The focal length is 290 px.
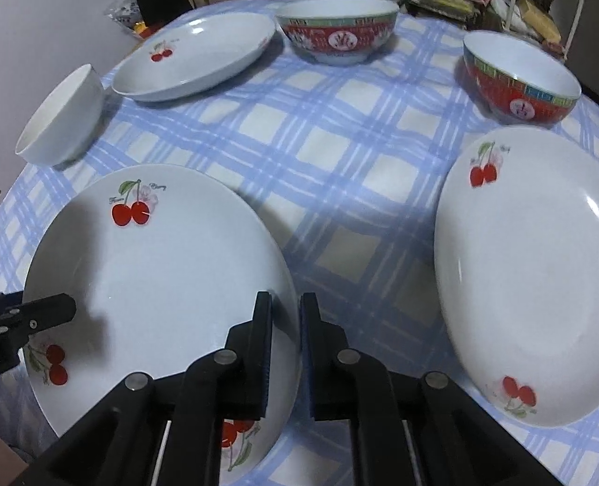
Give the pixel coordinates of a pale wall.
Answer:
(5, 11)

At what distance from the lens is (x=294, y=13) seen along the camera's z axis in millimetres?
216

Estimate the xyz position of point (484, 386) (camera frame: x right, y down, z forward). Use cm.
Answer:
(8.7, 6.8, 10.2)

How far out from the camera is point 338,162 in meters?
0.18

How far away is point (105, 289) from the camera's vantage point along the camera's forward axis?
15.3 cm

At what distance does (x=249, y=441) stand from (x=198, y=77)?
248 millimetres

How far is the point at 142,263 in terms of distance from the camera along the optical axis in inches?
6.17

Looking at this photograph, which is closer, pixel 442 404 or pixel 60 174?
pixel 442 404

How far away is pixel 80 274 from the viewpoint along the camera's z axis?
0.15 metres

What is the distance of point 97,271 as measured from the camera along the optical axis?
155 millimetres

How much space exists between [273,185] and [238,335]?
113 mm

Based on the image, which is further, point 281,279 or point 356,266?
point 356,266

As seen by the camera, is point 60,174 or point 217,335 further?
point 60,174

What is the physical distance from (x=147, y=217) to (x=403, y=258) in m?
0.15

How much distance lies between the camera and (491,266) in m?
0.14

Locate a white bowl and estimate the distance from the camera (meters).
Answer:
(61, 123), 0.190 meters

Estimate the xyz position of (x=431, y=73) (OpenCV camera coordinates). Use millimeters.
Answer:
(122, -151, 209)

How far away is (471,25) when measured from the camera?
0.60 meters

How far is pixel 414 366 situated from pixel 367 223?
0.09 m
